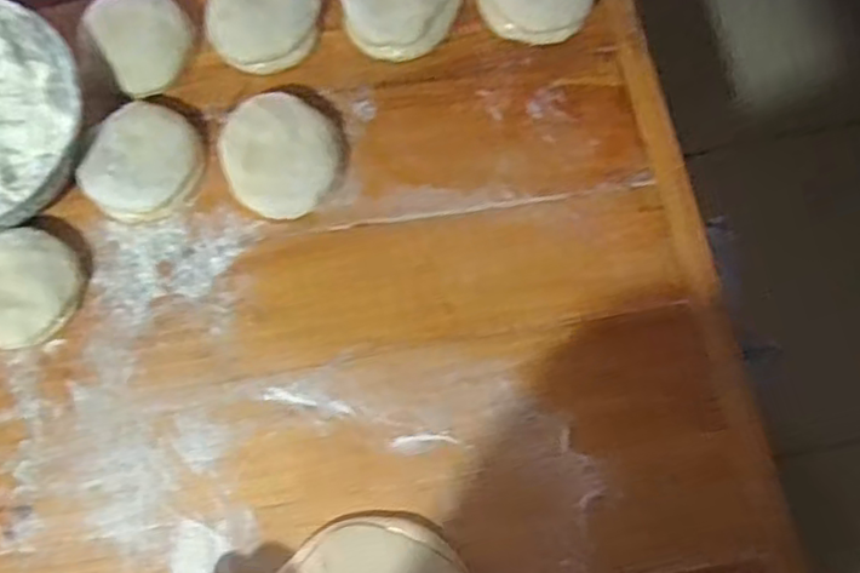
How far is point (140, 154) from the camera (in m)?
0.609
